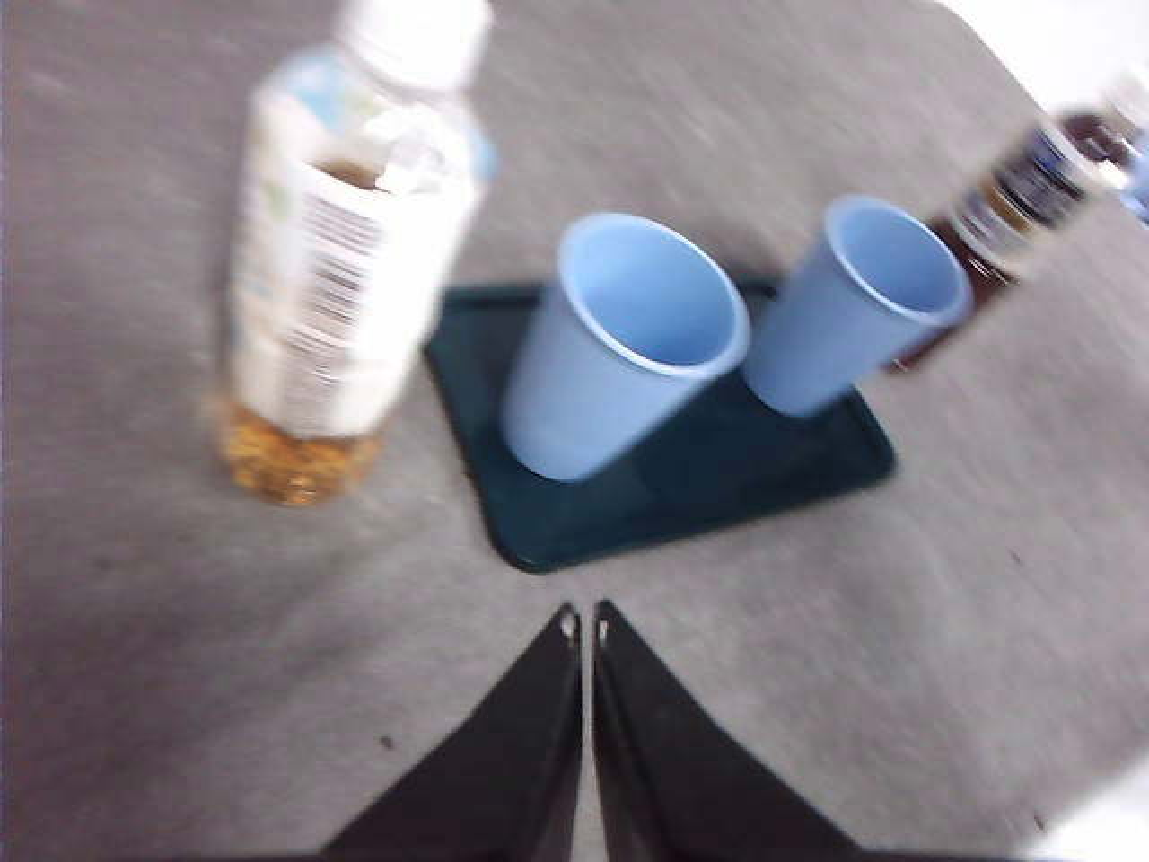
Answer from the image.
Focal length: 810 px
**A guess about which side of the blue cup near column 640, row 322 the bottle near column 368, row 166 is on turned out incorrect. Which side was guessed, left or right?**
Right

**If the lens is focused on the bottle near column 368, row 166, should I tell the photographer to turn the focus farther or nearer to sharpen the blue cup?**
Farther

**In Hebrew reading order, which of the blue cup or the bottle near column 368, row 166 would be read first?**
The blue cup

**Would the bottle near column 368, row 166 lead if the bottle near column 368, row 166 and the blue cup got reeled in toward the camera together?**
Yes

**Would the blue cup have a smaller row number than the bottle near column 368, row 166 in an image array where row 0 is the top?**
No

